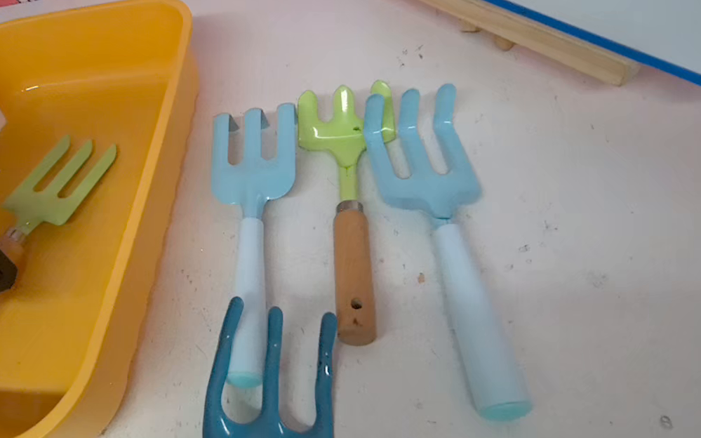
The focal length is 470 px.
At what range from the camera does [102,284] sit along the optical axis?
1.040 ft

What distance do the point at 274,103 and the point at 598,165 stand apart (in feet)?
0.784

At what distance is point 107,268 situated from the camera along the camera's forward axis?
0.324 m

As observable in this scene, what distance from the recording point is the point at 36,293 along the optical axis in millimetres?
315

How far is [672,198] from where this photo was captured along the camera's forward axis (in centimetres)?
33.6

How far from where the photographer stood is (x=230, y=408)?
0.276 meters

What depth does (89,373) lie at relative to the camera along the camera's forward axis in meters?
0.219

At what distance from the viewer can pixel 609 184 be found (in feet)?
1.131

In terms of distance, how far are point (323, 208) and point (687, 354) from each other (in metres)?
0.210

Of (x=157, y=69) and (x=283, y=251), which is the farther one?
(x=157, y=69)

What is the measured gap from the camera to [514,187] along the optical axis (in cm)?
34.8

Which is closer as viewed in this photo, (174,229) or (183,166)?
(174,229)

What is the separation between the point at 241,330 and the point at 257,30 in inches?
12.01

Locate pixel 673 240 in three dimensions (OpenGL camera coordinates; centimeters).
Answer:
(17.9, -1.1, -32.2)

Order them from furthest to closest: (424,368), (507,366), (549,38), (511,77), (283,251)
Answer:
1. (511,77)
2. (549,38)
3. (283,251)
4. (424,368)
5. (507,366)

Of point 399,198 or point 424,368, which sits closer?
point 424,368

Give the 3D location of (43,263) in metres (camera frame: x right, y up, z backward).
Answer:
(-0.241, -0.033, -0.329)

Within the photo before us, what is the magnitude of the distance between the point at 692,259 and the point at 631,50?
12.2cm

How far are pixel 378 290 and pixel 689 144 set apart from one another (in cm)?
21.7

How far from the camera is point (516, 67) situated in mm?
406

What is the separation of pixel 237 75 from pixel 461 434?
0.325 meters

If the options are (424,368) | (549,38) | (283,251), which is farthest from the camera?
(549,38)

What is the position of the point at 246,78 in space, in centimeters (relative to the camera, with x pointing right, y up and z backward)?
(-9.9, 12.2, -42.7)
